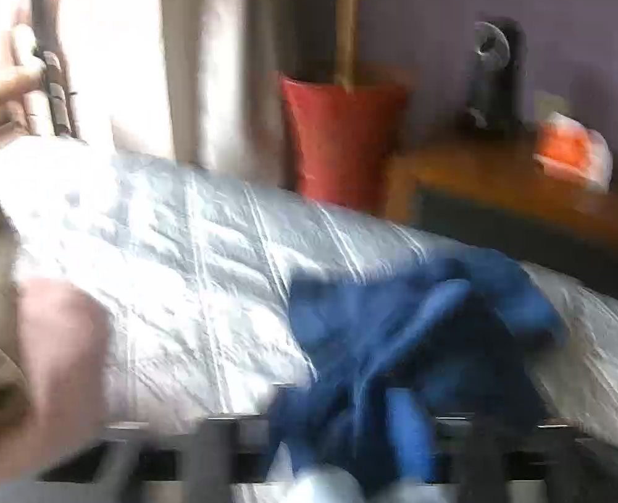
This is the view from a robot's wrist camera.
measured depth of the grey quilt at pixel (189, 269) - 25.2 cm
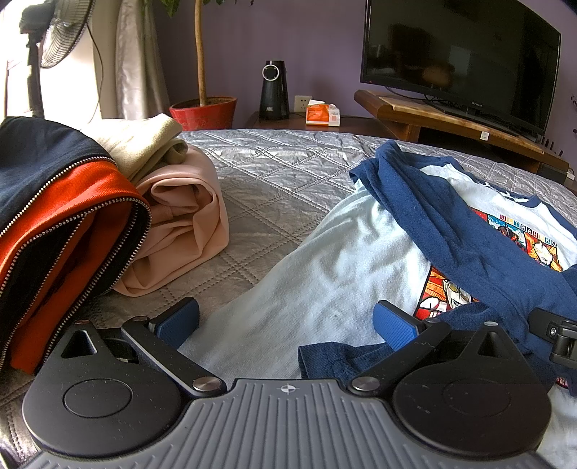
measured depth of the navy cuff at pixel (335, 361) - 10.1 cm
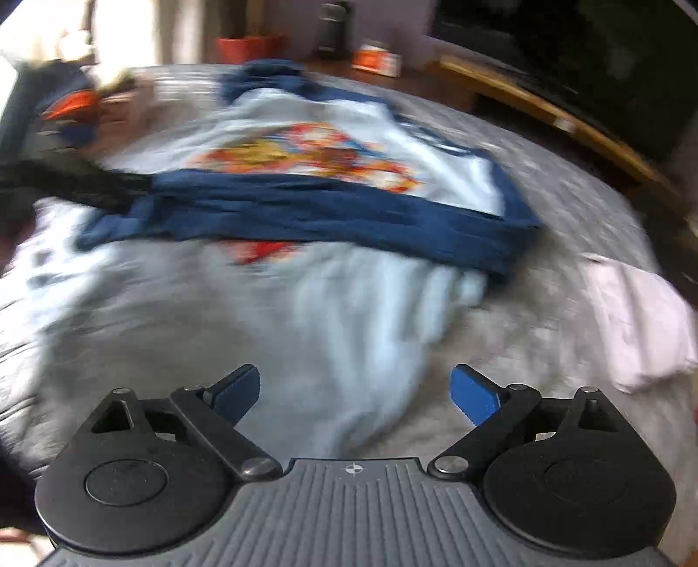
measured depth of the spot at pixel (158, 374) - 13.9 cm
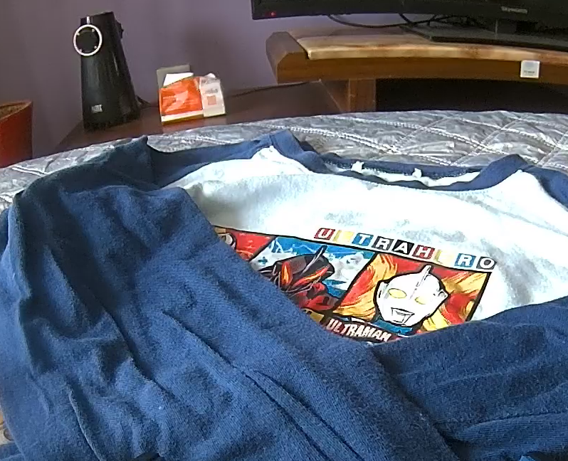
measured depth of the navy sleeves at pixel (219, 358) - 14.5 cm
